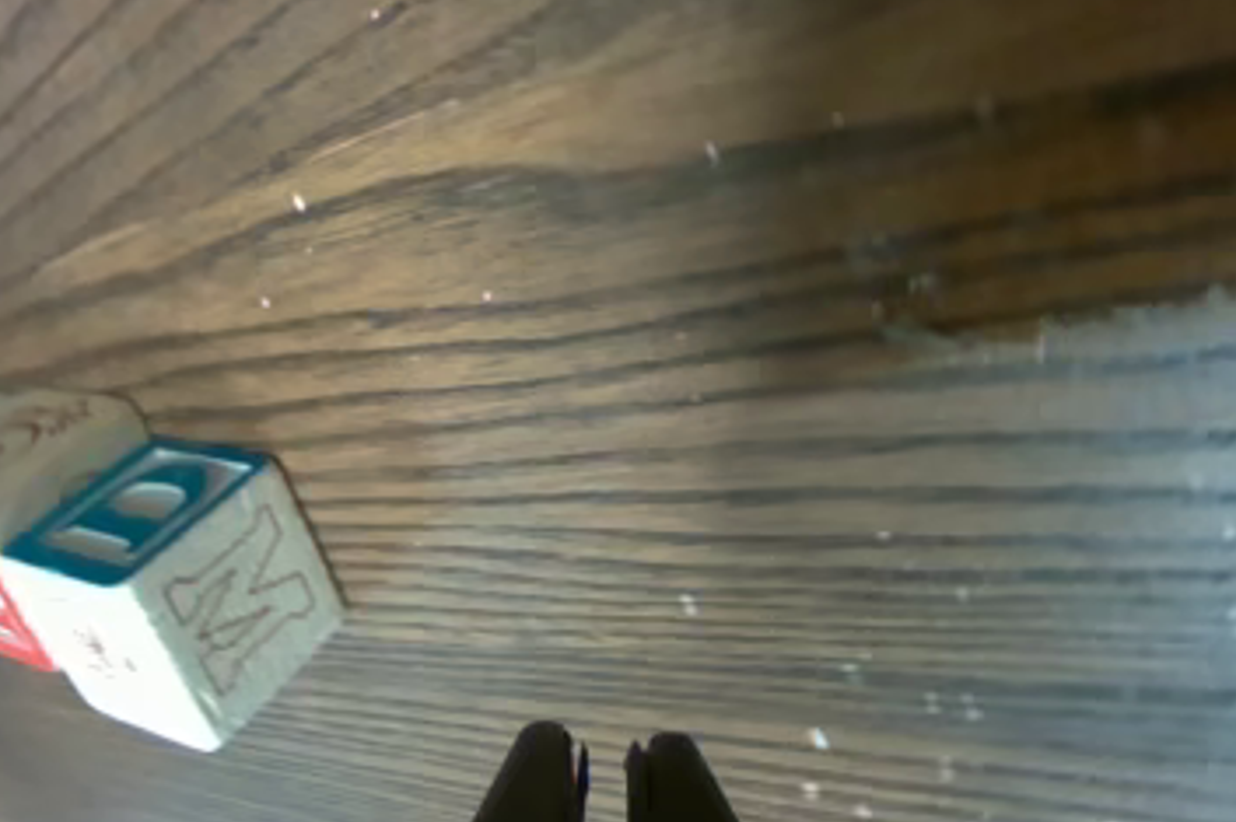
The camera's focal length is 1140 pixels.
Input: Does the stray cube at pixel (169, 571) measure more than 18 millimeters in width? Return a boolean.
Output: True
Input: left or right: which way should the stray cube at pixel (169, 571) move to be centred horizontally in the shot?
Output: right
